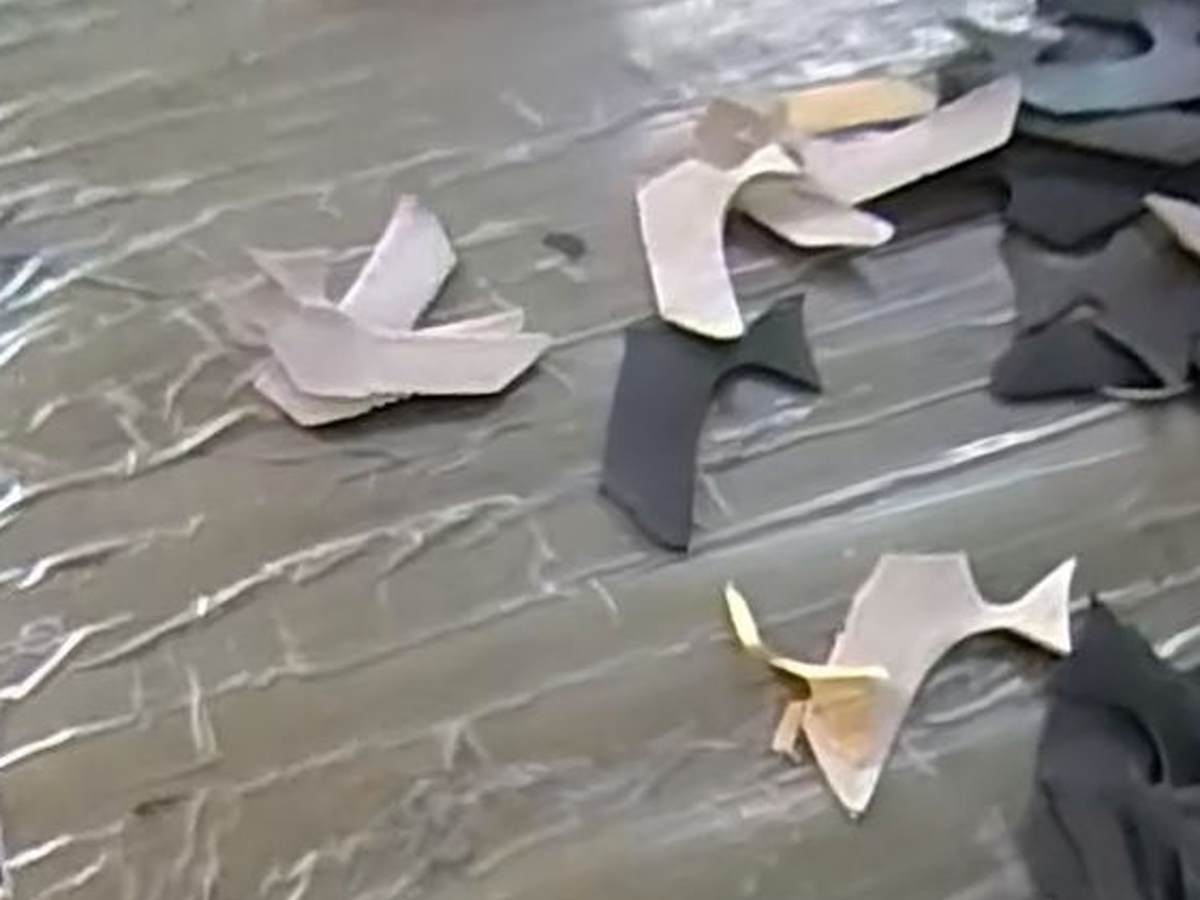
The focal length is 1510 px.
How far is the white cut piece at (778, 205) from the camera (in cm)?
53.9
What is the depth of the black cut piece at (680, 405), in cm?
49.5
